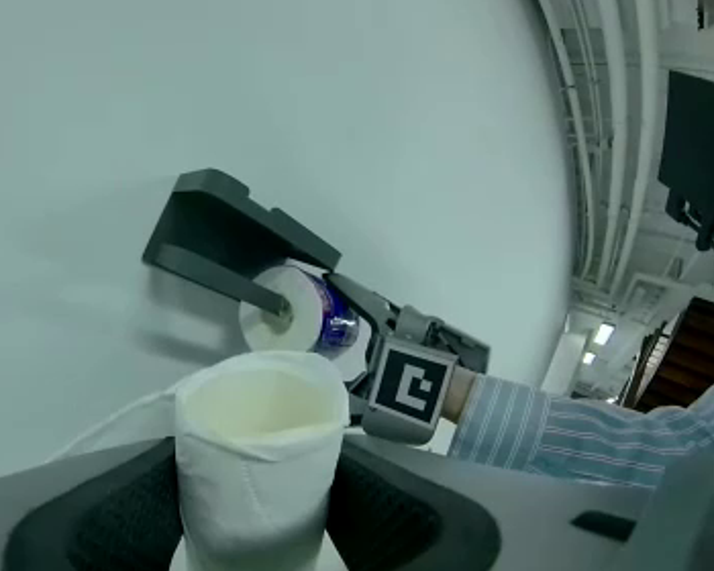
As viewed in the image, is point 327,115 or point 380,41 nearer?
point 327,115

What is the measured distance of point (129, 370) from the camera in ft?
0.860

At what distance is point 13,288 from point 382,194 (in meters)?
0.518

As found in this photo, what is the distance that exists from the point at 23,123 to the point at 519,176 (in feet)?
4.377

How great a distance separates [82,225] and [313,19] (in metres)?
0.391

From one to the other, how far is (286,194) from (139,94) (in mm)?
204

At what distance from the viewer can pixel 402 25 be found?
485 mm

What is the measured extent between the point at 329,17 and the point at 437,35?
1.101 ft

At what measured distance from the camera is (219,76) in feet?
0.882

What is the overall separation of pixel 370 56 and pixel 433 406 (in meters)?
0.489

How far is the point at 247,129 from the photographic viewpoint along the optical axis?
1.016ft

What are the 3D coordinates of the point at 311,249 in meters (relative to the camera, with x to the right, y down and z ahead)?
(-0.043, -0.035, 0.298)

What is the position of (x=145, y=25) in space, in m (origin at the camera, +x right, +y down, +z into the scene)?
(-0.179, -0.261, 0.196)

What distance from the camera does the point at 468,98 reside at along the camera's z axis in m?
0.712

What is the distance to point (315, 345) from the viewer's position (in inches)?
11.95

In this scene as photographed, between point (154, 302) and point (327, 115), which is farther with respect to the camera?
point (327, 115)

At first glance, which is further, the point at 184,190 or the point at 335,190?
the point at 335,190

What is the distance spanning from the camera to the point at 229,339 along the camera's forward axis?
35.4 cm

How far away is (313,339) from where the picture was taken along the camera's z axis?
0.987ft

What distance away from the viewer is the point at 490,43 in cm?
80.3

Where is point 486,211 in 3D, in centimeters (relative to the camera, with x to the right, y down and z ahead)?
(37.4, -20.6, 90.0)

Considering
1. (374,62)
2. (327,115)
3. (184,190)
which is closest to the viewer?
(184,190)

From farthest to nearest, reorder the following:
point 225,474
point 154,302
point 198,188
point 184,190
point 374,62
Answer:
point 374,62, point 154,302, point 184,190, point 198,188, point 225,474
